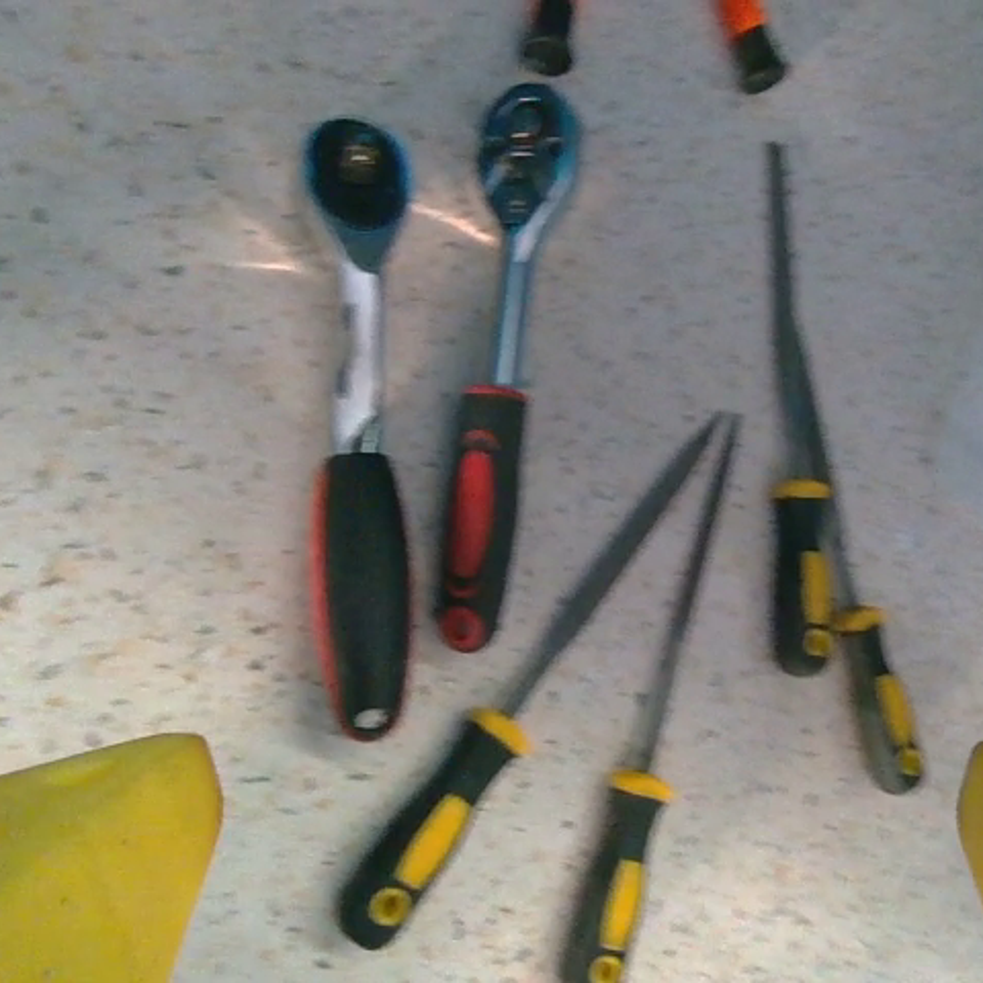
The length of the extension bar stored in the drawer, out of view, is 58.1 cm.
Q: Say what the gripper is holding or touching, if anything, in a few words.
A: Nothing
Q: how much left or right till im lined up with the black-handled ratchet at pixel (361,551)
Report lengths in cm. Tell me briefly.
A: Looks like 5.2 centimeters left.
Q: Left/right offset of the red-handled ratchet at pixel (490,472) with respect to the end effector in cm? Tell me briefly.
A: It comes to 2.4 centimeters left.
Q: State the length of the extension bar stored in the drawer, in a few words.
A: 58.1 cm
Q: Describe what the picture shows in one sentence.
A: Two ratchets with black and red handles and four files with black and yellow handles lie on a pale speckled surface, with the ends of two orange and black handles at the top and yellow gripper fingers at the lower edges.
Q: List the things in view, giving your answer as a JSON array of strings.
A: ["two ratchets with black and red handles", "four files with black and yellow handles", "two orange and black handle ends", "yellow gripper fingers", "speckled surface"]
